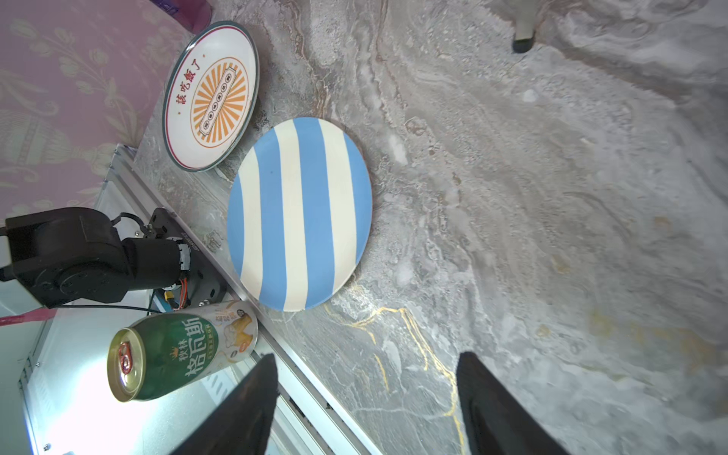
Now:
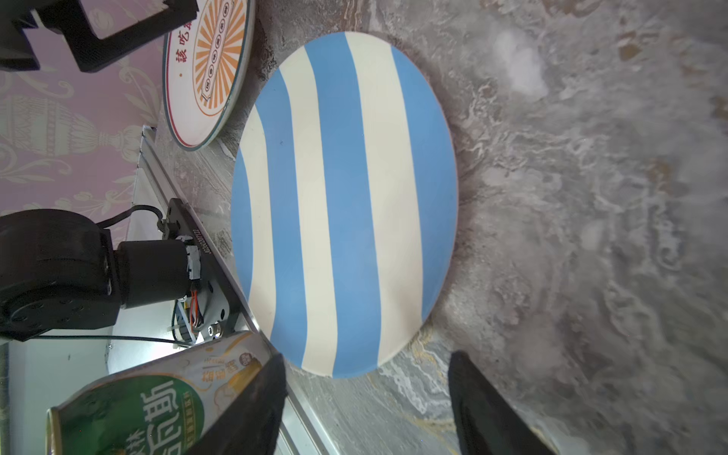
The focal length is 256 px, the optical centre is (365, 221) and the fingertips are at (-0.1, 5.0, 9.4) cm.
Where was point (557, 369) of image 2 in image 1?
[411, 279]
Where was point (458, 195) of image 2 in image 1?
[372, 205]
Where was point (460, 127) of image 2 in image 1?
[374, 173]
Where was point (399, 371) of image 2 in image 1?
[343, 300]
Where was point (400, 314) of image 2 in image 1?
[344, 266]
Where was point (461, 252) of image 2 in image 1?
[374, 232]
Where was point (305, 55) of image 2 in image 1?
[293, 125]
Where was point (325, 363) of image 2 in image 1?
[299, 304]
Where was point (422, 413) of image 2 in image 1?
[355, 319]
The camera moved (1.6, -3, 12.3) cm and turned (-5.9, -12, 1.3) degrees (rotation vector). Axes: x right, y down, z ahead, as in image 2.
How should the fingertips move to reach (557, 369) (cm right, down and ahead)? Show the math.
Same point in image 1: (411, 279)
Lens distortion: small
Without the rotation = (411, 279) rotated by (5.9, 12, -1.3) degrees = (469, 253)
Parallax in y = 253 - 369 = -116 px
Pixels from centre = 253 - 221 = 32 px
Depth = (focal length * move down - pixels from centre * move ahead) / parallax = (256 * (-3) - 32 * 12.3) / (-116) = (-768 - 393.6) / (-116) = -1161.6 / (-116) = 10.0 cm
Right of the camera: about 7.5 cm
Down from the camera: about 5.4 cm
From the fingertips = (right, down, depth) - fingertips = (7.5, 5.4, 10.0) - (-0.1, 5.0, 9.4) = (7.6, 0.4, 0.6) cm
Would the fingertips close on that exact spot? no
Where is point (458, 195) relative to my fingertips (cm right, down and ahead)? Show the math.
Same point in image 1: (372, 205)
Lens distortion: small
Without the rotation = (372, 205) rotated by (5.9, 12, -1.3) degrees = (427, 177)
Parallax in x = 427 - 458 = -31 px
Pixels from centre = 427 - 365 = 62 px
Depth = (focal length * move right - pixels from centre * move ahead) / parallax = (256 * 1.6 - 62 * 12.3) / (-31) = (409.6 - 762.6) / (-31) = -353 / (-31) = 11.4 cm
Right of the camera = (x - centre x) * depth / focal length = (458 - 365) * 11.4 / 256 = 4.1 cm
Down from the camera = (y - centre y) * depth / focal length = (195 - 221) * 11.4 / 256 = -1.2 cm
From the fingertips = (right, down, depth) - fingertips = (4.1, -1.2, 11.4) - (-0.1, 5.0, 9.4) = (4.2, -6.2, 2.0) cm
Would the fingertips close on that exact spot? no
